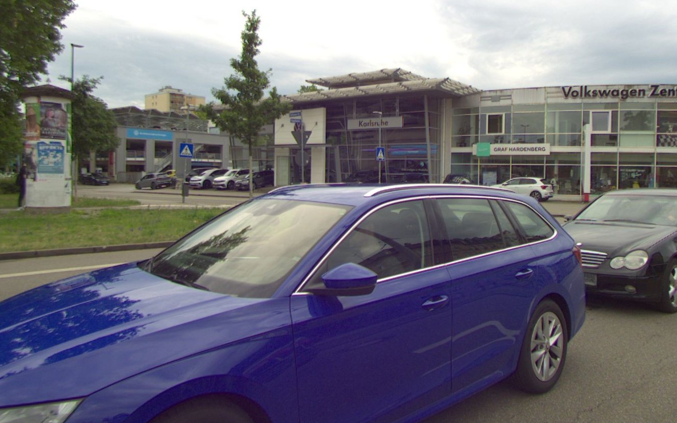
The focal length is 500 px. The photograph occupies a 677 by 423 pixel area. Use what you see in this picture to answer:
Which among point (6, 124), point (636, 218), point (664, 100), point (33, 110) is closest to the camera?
point (636, 218)

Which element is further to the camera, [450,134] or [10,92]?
[450,134]

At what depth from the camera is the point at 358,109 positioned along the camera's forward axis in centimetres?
4696

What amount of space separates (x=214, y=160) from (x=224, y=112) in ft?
207

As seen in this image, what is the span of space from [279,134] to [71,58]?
1712cm

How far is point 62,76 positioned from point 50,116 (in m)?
7.91

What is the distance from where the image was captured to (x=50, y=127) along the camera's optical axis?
16.6 metres

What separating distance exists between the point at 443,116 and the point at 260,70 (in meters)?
22.5

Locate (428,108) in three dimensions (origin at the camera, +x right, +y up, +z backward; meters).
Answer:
(6.79, 7.45, -37.46)

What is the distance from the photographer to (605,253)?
19.4 ft

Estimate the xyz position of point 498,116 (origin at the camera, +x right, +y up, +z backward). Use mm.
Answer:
(12612, 7210, -39103)

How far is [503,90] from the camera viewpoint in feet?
112

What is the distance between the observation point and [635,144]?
31.7 meters

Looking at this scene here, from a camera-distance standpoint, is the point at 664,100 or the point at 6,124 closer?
the point at 6,124

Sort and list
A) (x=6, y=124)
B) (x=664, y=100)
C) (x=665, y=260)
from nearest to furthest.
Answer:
1. (x=665, y=260)
2. (x=6, y=124)
3. (x=664, y=100)

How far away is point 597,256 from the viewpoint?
6.02 meters

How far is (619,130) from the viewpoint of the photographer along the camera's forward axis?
31.8 meters

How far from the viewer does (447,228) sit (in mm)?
4077

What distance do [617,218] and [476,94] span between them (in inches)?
1134

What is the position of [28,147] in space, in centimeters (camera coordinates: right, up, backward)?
(-1027, 205, -1654)

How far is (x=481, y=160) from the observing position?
39.3m

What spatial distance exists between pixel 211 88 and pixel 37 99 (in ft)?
18.5

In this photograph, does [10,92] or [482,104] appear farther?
[482,104]
